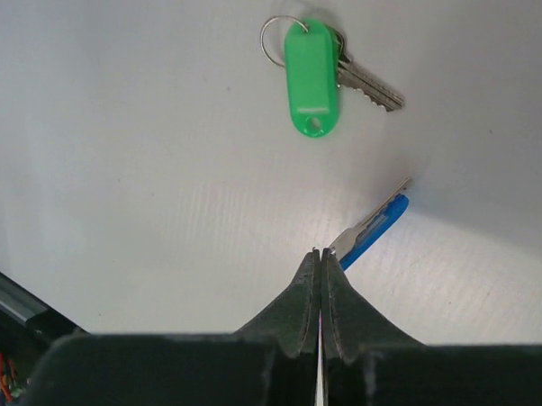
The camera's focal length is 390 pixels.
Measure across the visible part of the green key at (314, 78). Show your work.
Real span ≈ 2.2 cm
Edge pixels: (286, 78), (335, 78)
Span in the image = 335 - 286 = 49 px
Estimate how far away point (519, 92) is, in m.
0.139
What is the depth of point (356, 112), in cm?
16.6
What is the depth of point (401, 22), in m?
0.148
